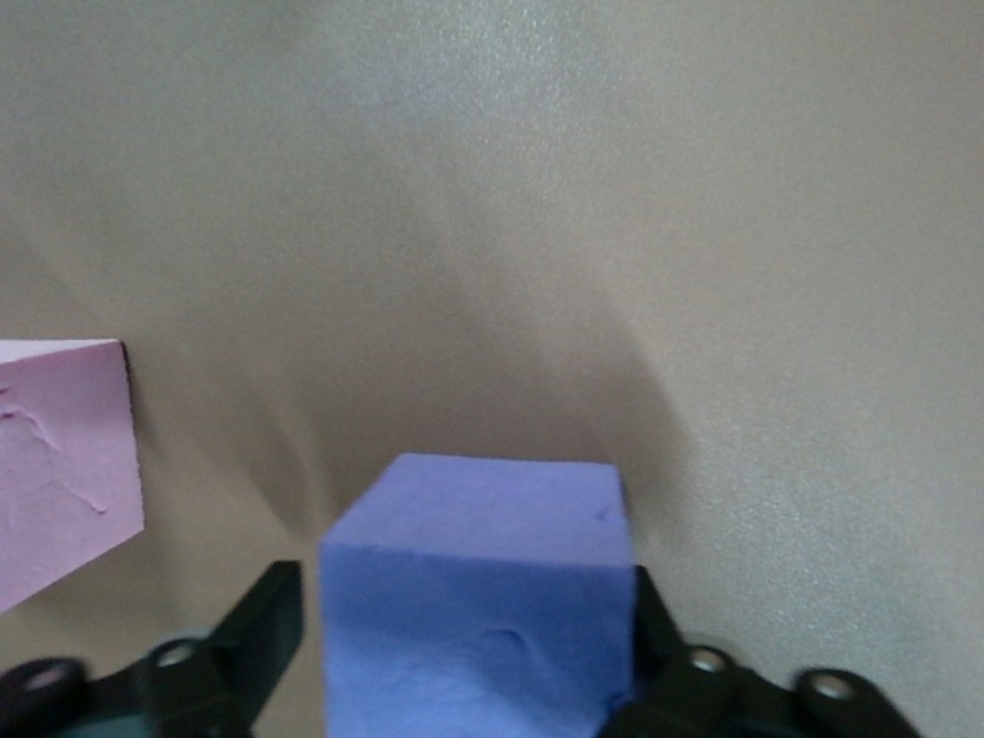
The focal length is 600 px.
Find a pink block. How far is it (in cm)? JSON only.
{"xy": [69, 475], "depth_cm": 16.0}
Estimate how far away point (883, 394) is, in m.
0.149
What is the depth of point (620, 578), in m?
0.106
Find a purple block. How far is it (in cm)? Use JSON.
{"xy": [480, 580], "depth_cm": 10.7}
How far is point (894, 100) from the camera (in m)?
0.138
